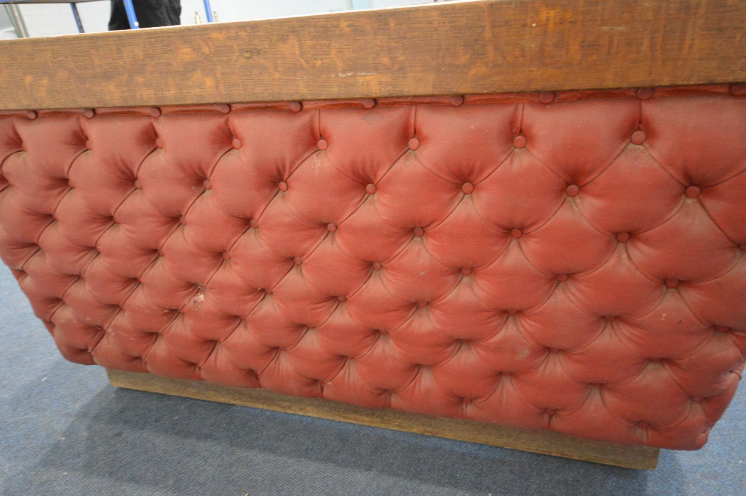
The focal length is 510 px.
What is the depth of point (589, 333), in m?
0.950
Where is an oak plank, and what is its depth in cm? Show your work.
Location: (397, 420)
Edges: (107, 372), (655, 458)
Apparent span = sqrt((655 - 107)^2 + (458 - 372)^2) = 555 px
True span ≈ 135.0 cm
Depth = focal length * true span / apparent span = 510 * 135.0 / 555 = 124.1 cm
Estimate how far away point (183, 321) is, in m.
1.202
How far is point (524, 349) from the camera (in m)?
1.002
